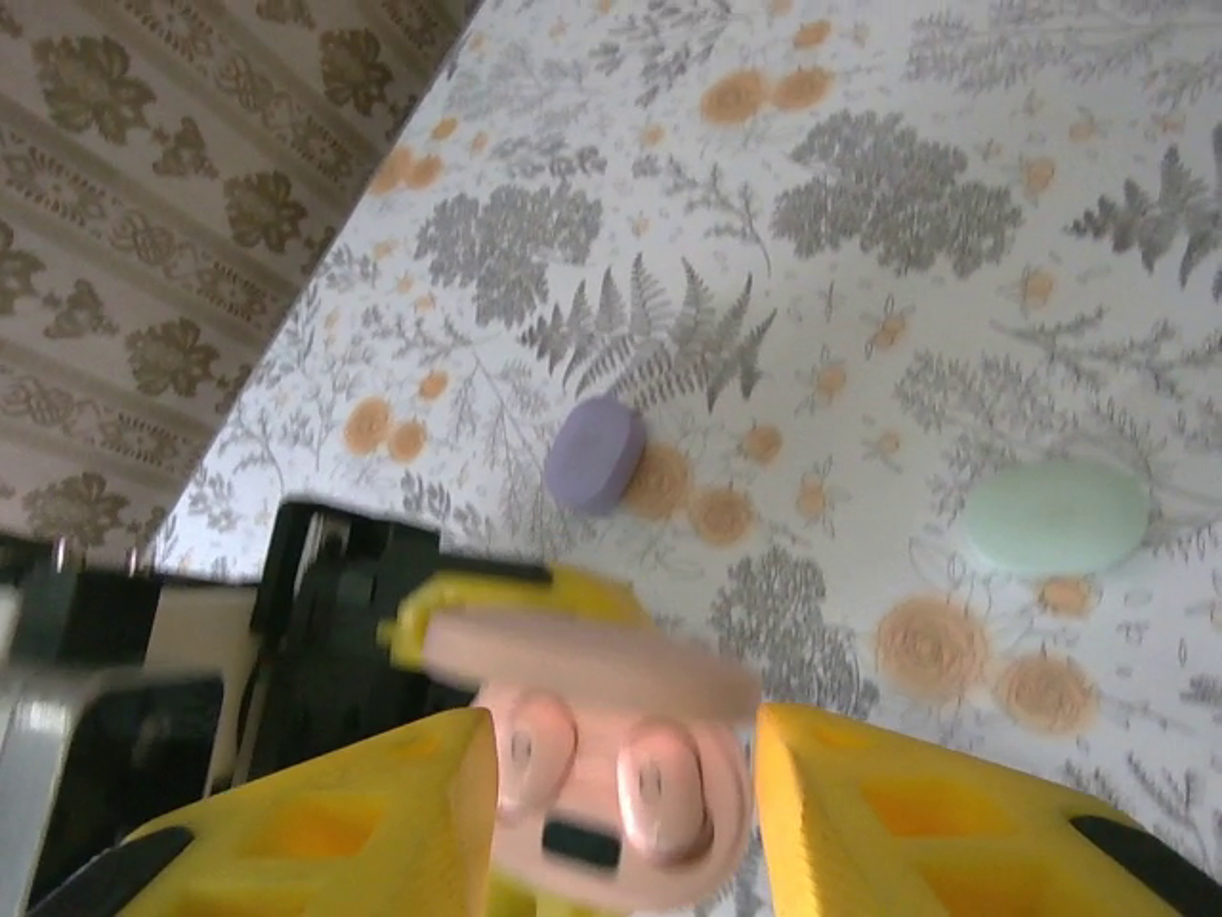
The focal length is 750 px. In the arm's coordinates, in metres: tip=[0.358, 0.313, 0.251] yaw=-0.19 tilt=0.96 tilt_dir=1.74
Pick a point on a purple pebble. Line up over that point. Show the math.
Purple pebble: pixel (592, 459)
Where the gripper would land: (692, 750)
Gap right in the picture ≈ -0.116 m
Gap up in the picture ≈ 0.147 m
Picture right, in the arm's axes = (cos(yaw), sin(yaw)) = (cos(-0.19), sin(-0.19)) = (0.982, -0.189)
Picture up, in the arm's axes = (-sin(yaw), cos(yaw)) = (0.189, 0.982)
Move = gap right * picture right + gap up * picture up = -0.116 * (0.982, -0.189) + 0.147 * (0.189, 0.982) = (-0.086, 0.166) m
Target = tip + move = (0.358, 0.313) + (-0.086, 0.166) = (0.272, 0.479) m
Distance to move = sqrt((-0.086)^2 + 0.166^2) = 0.187 m
Lined up to begin with (within 0.02 m)? 0.187 >= 0.02, so no
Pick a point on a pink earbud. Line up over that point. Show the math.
Pink earbud: pixel (659, 782)
Where the gripper would land: (692, 750)
Gap right in the picture ≈ -0.014 m
Gap up in the picture ≈ -0.004 m
Picture right, in the arm's axes = (cos(yaw), sin(yaw)) = (cos(-0.19), sin(-0.19)) = (0.982, -0.189)
Picture up, in the arm's axes = (-sin(yaw), cos(yaw)) = (0.189, 0.982)
Move = gap right * picture right + gap up * picture up = -0.014 * (0.982, -0.189) + (-0.004) * (0.189, 0.982) = (-0.015, -0.001) m
Target = tip + move = (0.358, 0.313) + (-0.015, -0.001) = (0.343, 0.312) m
Distance to move = sqrt((-0.015)^2 + (-0.001)^2) = 0.015 m
Lined up to begin with (within 0.02 m)? 0.015 < 0.02, so yes
